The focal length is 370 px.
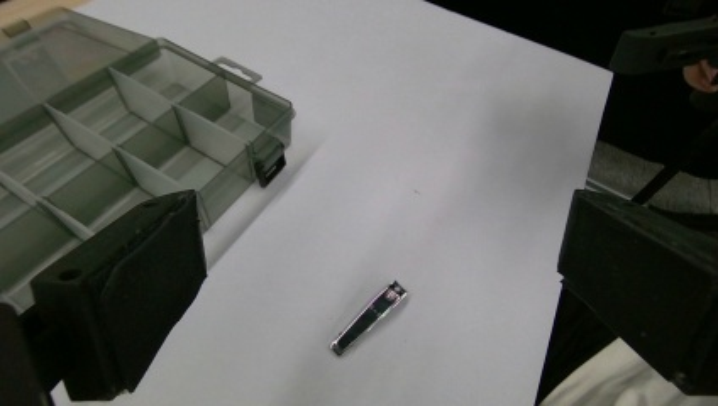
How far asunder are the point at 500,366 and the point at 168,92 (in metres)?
0.32

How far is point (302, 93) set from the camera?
0.33 meters

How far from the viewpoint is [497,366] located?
22.1 cm

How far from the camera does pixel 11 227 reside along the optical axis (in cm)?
18.8

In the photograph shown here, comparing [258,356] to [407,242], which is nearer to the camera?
[258,356]

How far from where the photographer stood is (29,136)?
0.24 meters

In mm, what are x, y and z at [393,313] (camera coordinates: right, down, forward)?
(22, 69, 231)

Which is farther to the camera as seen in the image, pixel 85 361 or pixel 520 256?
pixel 520 256

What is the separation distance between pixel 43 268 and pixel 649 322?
0.939ft

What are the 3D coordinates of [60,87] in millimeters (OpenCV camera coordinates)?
(-236, -92, 288)

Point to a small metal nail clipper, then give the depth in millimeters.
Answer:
[370,320], 218 millimeters

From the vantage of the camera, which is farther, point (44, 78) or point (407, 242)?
point (44, 78)

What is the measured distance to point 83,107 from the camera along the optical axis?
262 millimetres

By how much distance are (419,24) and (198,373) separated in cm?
40.9

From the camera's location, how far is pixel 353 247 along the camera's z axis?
0.25 meters

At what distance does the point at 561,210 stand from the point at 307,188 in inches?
8.05

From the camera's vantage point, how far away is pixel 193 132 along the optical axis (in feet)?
0.86

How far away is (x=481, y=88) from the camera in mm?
373
